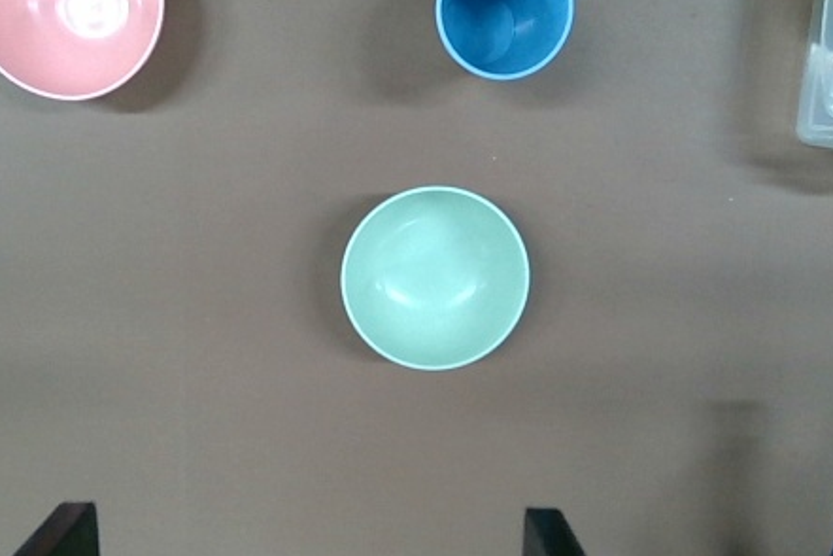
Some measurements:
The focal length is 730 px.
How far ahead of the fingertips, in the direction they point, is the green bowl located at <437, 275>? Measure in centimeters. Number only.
41.2

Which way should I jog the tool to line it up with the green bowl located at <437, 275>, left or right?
right

